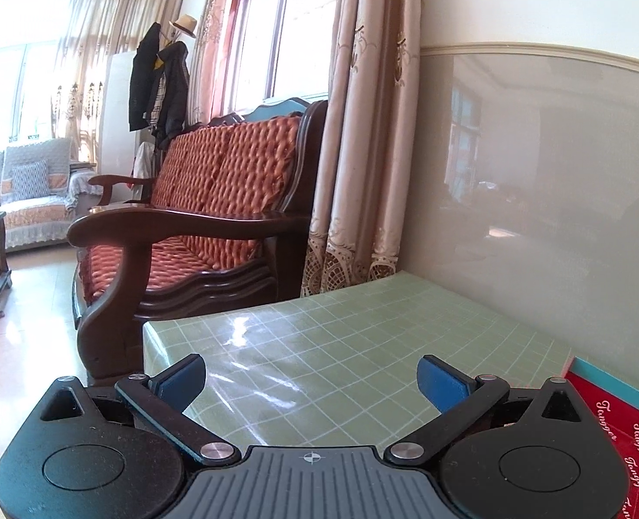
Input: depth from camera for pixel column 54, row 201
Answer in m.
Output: 1.710 m
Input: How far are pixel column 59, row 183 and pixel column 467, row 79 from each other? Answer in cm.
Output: 286.7 cm
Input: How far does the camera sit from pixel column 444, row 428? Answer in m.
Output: 0.066 m
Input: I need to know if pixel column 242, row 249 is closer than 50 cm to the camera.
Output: no
